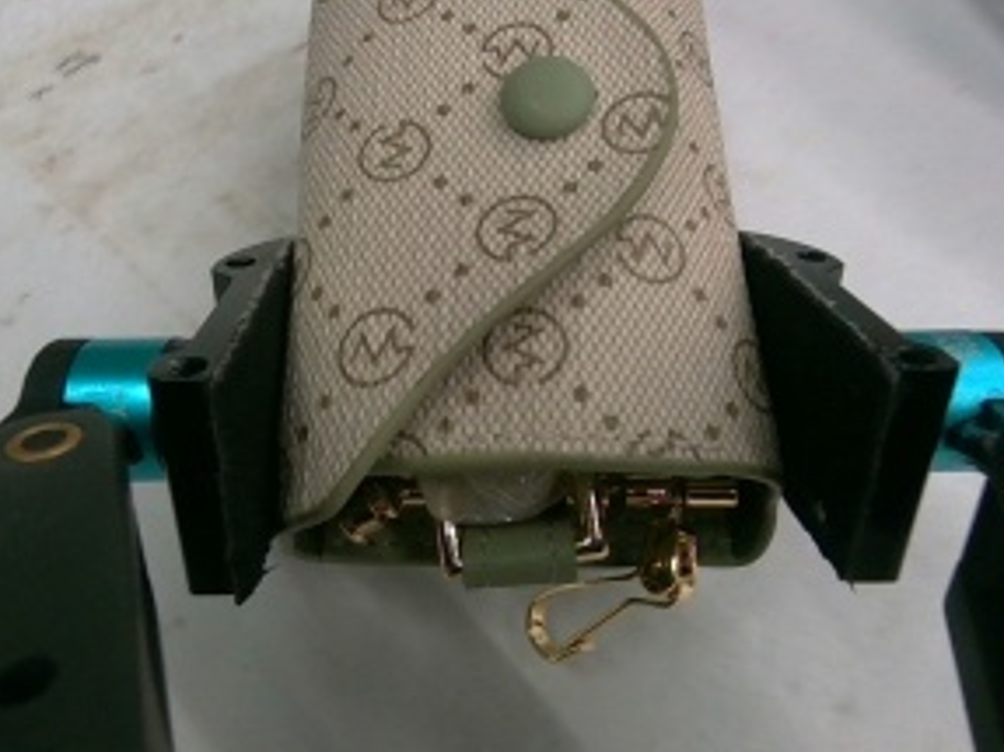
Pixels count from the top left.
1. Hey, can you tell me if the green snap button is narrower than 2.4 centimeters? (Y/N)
Y
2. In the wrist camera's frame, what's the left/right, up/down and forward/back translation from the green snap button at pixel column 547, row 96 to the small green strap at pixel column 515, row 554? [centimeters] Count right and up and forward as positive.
[-0.4, -5.2, -0.6]
